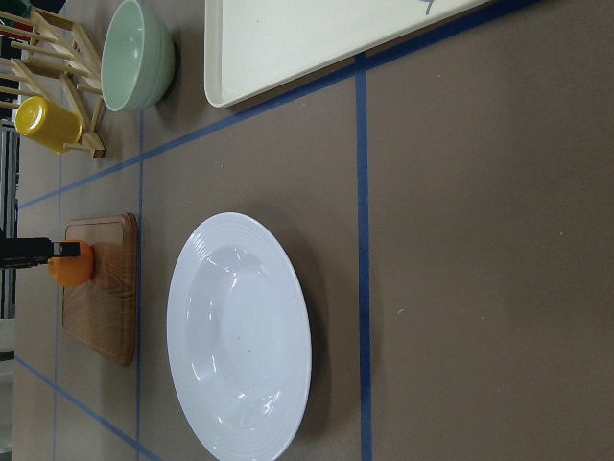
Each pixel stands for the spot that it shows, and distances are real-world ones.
The estimated distance from the spot at [446, 440] to the spot at [56, 314] is 86.1 cm.
The estimated distance from the spot at [506, 325] to the spot at [297, 183] is 20.3 cm.
The estimated distance from the spot at [186, 20] to the spot at [475, 164] is 42.4 cm.
